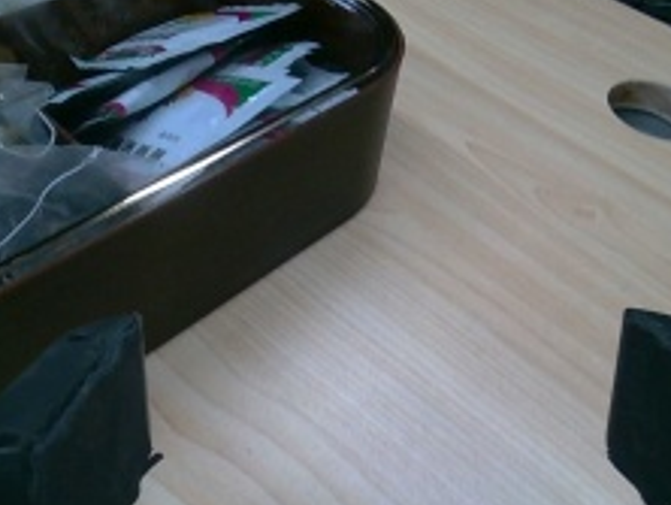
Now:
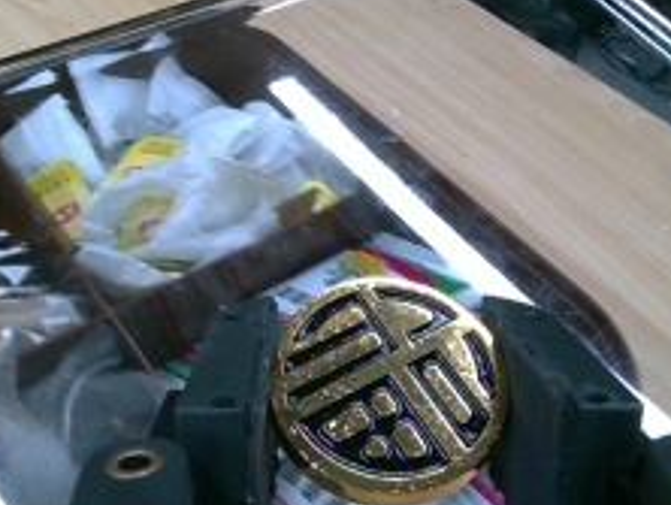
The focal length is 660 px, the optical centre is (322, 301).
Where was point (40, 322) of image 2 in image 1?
out of view
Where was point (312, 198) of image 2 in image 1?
out of view
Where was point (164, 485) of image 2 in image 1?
on the gripper
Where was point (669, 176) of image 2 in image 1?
out of view
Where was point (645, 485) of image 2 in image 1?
on the gripper
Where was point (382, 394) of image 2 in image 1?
out of view
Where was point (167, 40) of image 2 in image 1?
out of view
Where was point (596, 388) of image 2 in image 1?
on the gripper
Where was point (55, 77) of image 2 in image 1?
out of view
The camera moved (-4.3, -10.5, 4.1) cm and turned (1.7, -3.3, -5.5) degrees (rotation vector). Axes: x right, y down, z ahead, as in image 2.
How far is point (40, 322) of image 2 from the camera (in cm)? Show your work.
Same point in image 1: out of view, so can't triangulate
Depth by eye ≈ 19.9 cm
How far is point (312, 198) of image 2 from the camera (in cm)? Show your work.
Same point in image 1: out of view, so can't triangulate
Depth by eye ≈ 25.0 cm
